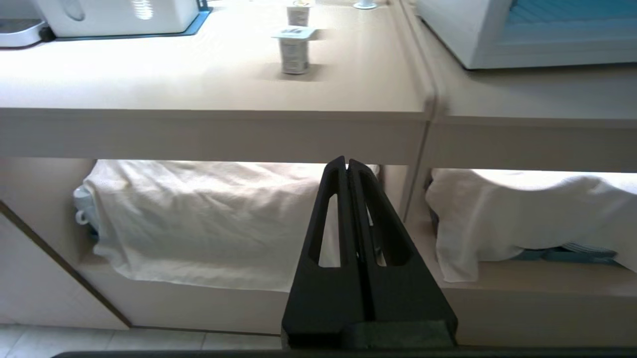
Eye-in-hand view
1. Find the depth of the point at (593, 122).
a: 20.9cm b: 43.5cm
b
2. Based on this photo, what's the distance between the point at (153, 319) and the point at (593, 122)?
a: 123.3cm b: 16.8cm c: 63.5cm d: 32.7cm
a
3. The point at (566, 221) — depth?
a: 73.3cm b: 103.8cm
a
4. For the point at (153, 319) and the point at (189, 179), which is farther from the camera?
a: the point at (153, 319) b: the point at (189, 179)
a
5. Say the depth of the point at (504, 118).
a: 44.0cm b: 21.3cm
a
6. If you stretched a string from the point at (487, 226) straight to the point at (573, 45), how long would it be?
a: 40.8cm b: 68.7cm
a
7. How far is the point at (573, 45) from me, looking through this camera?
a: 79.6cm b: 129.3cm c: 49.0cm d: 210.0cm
c
